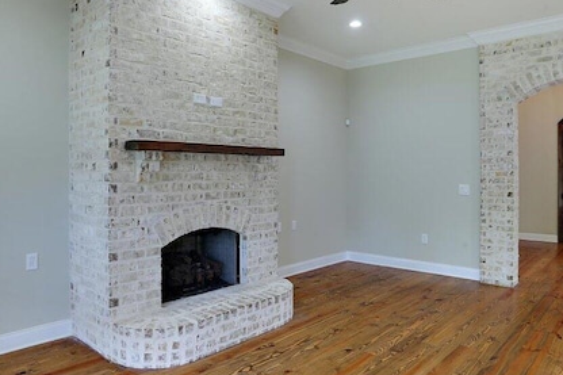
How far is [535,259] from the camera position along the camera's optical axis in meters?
6.76

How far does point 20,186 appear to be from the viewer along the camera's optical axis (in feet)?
10.7

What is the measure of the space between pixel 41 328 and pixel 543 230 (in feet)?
28.6

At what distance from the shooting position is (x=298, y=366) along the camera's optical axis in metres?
3.04

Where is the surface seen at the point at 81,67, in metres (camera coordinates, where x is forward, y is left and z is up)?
(3.35, 1.59, 0.96)

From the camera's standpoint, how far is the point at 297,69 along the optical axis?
5560 millimetres

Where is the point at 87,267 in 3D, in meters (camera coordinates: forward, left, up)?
(3.30, 1.51, -0.62)

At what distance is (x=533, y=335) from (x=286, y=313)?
6.94ft

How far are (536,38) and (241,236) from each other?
404 centimetres

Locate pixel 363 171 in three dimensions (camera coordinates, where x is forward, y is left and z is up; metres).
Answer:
(6.38, -1.24, 0.25)

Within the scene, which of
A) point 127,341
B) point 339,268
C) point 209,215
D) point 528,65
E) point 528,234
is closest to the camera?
point 127,341

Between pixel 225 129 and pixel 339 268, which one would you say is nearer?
pixel 225 129

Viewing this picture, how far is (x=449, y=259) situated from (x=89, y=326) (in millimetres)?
4356

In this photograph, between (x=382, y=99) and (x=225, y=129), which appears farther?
(x=382, y=99)

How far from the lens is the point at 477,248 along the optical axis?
535 centimetres

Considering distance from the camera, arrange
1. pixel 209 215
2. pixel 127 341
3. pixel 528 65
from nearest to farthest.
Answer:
pixel 127 341
pixel 209 215
pixel 528 65

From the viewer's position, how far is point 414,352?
128 inches

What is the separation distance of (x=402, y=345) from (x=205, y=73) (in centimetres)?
278

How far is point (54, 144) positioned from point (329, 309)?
2.92m

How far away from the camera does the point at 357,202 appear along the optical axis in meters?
6.45

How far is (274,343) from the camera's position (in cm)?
344

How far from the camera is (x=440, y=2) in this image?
4.15 meters

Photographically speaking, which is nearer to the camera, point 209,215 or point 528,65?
point 209,215
